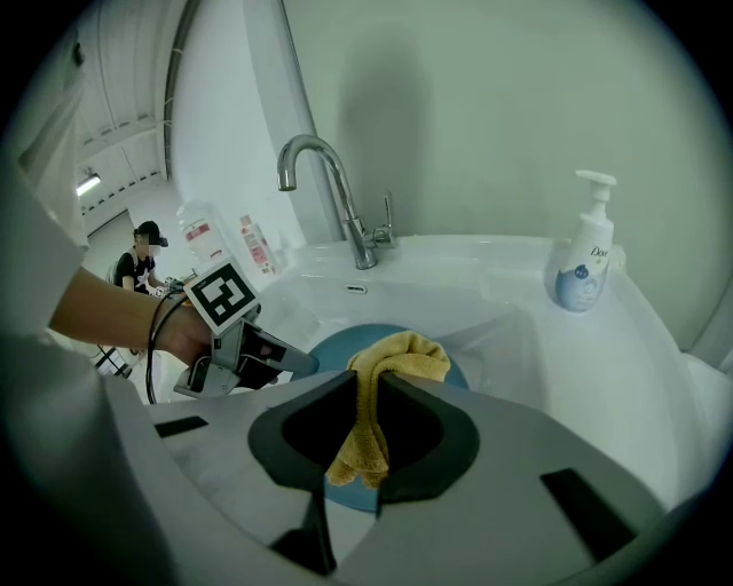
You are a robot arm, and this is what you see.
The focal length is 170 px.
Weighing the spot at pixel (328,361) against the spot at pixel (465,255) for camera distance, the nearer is the spot at pixel (328,361).
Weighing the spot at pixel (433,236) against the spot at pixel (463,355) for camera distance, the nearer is the spot at pixel (463,355).
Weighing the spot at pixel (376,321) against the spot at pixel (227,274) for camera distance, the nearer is the spot at pixel (227,274).
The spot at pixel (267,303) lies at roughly 46.8 cm from the camera.
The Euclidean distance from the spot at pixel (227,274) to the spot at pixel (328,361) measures 17.1 cm.
